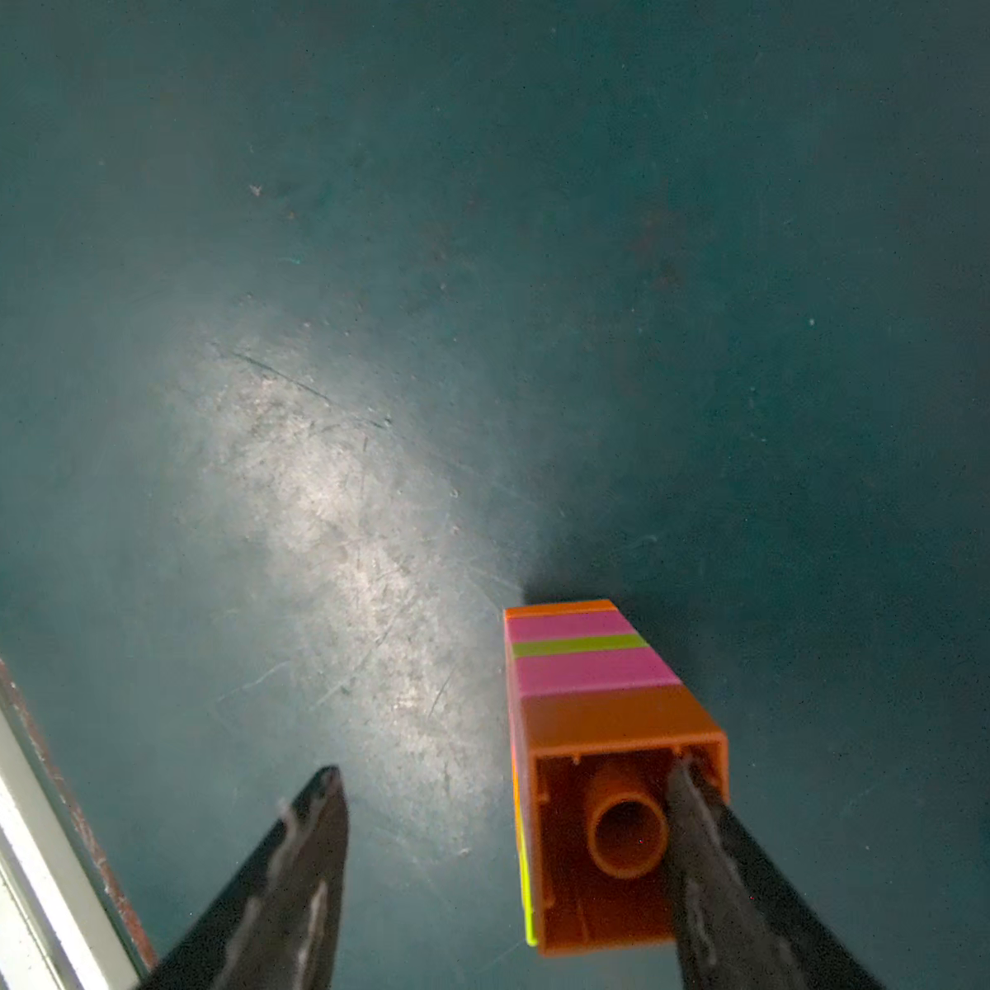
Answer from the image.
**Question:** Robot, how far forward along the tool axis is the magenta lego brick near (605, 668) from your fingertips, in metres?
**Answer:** About 0.030 metres

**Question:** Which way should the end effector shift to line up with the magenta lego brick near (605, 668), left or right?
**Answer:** Right

